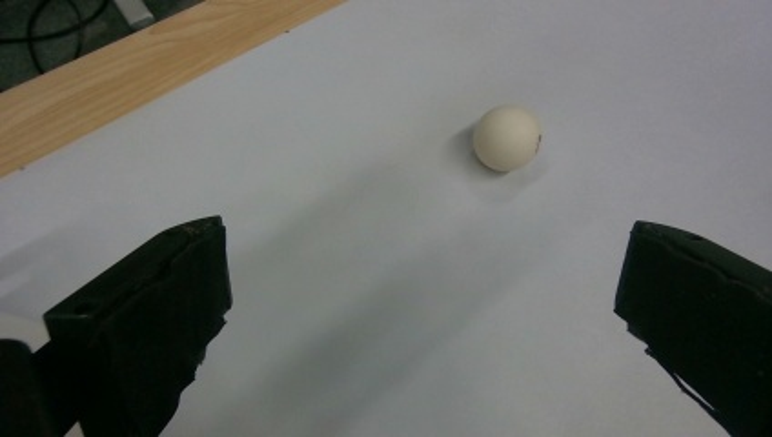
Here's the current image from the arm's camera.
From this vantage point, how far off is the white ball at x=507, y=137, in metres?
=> I'd estimate 0.227 metres.
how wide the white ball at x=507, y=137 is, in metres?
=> Looks like 0.040 metres.
